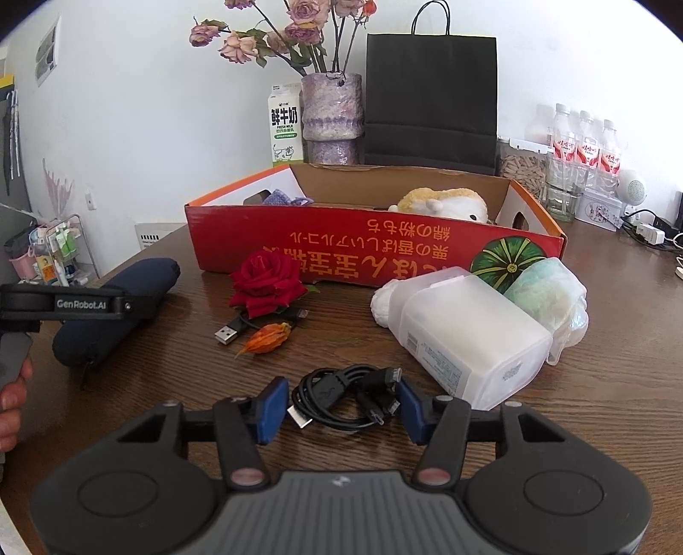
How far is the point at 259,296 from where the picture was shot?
0.227 metres

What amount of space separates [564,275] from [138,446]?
221mm

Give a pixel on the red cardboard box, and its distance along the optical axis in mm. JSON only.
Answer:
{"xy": [342, 239], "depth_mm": 237}

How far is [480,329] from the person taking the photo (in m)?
0.154

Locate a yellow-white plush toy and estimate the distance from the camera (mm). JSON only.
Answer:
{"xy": [444, 205], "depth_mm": 268}

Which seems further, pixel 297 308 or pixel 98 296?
pixel 297 308

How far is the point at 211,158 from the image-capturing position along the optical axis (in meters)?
0.824

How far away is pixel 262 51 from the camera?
0.467 metres

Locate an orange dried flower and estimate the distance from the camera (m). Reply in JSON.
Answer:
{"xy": [267, 337], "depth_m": 0.202}

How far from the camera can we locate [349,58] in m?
0.540

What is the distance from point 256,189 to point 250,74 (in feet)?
1.837

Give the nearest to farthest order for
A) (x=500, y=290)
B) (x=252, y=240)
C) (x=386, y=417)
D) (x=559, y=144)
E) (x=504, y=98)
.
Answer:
(x=386, y=417) → (x=500, y=290) → (x=252, y=240) → (x=559, y=144) → (x=504, y=98)

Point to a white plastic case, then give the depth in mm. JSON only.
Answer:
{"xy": [470, 337], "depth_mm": 151}

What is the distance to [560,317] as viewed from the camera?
152 mm

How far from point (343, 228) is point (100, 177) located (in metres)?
1.428

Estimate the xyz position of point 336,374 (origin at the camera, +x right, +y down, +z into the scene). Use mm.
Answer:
(-3, 33, 155)

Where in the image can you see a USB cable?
[231, 333]

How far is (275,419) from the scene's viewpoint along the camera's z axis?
0.349 feet

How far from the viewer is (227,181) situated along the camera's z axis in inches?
33.41

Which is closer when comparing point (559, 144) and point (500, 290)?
point (500, 290)

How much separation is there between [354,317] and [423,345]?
3.06 inches

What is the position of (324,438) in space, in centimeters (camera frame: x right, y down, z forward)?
(-0.9, 6.5, 14.9)
